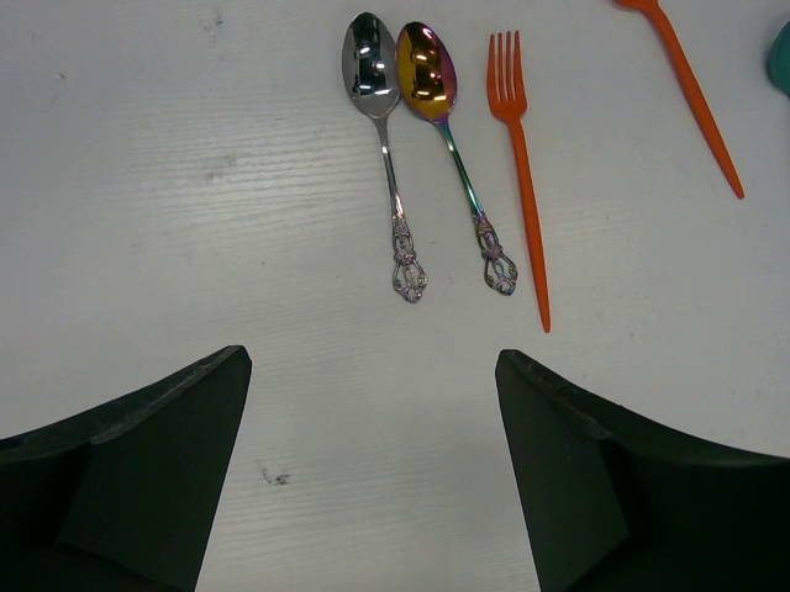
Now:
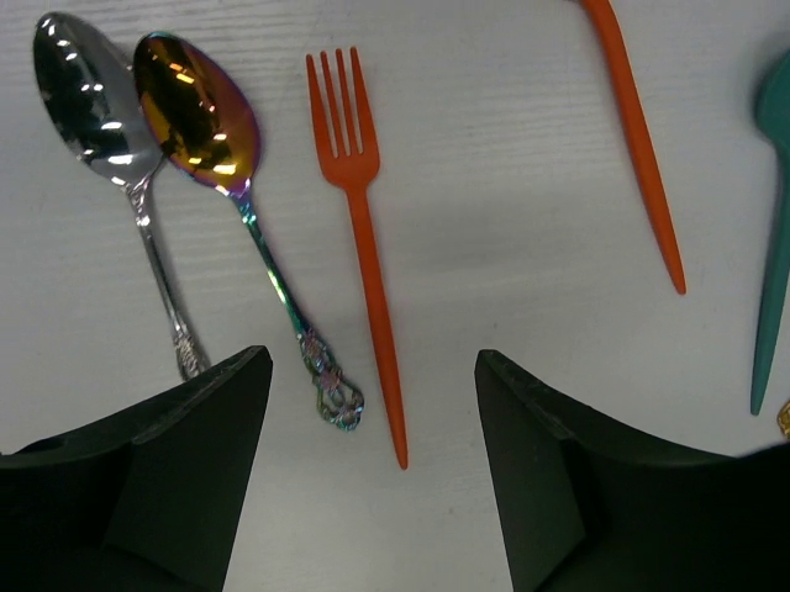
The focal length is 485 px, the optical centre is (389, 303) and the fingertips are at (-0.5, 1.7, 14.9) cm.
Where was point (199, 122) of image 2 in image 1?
[428, 70]
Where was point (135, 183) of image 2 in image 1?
[380, 115]
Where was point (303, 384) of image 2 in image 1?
[474, 256]
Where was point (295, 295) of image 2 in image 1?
[474, 188]
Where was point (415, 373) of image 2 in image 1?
[555, 255]
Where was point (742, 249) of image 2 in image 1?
[781, 167]
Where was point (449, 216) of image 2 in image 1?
[572, 141]
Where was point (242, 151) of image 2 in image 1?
[448, 89]
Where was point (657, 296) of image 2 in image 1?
[723, 200]
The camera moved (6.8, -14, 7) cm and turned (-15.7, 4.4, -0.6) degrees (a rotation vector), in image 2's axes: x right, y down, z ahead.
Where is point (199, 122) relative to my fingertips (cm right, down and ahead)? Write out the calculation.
In image 1: (428, 70)
Lens distortion: small
With the camera's turn undone = (428, 70) rotated by (15.7, -4.4, 0.6) degrees = (398, -122)
Shift in y = -122 - 122 = -244 px
Pixels from centre = -122 - 303 = -425 px
Depth = (focal length × move down - pixels from centre × move ahead) / shift = (485 × (-14) - (-425) × 7) / (-244) = (-6790 - (-2975)) / (-244) = -3815 / (-244) = 15.6 cm
Right of the camera = (x - centre x) × depth / focal length = (199 - 389) × 15.6 / 485 = -6.1 cm
Down from the camera = (y - centre y) × depth / focal length = (122 - 303) × 15.6 / 485 = -5.8 cm
From the fingertips = (right, down, depth) - fingertips = (-6.1, -5.8, 15.6) - (-0.5, 1.7, 14.9) = (-5.6, -7.5, 0.7) cm
Is that point where the fingertips would close? no
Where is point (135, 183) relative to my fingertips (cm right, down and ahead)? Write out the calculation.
In image 1: (380, 115)
Lens distortion: small
With the camera's turn undone = (380, 115) rotated by (15.7, -4.4, 0.6) degrees = (341, -63)
Shift in y = -63 - 183 = -246 px
Pixels from centre = -63 - 303 = -366 px
Depth = (focal length × move down - pixels from centre × move ahead) / shift = (485 × (-14) - (-366) × 7) / (-246) = (-6790 - (-2562)) / (-246) = -4228 / (-246) = 17.2 cm
Right of the camera ≈ -9.2 cm
Down from the camera ≈ -4.3 cm
From the fingertips = (right, down, depth) - fingertips = (-9.2, -4.3, 17.2) - (-0.5, 1.7, 14.9) = (-8.7, -6.0, 2.3) cm
Is that point where the fingertips would close? no
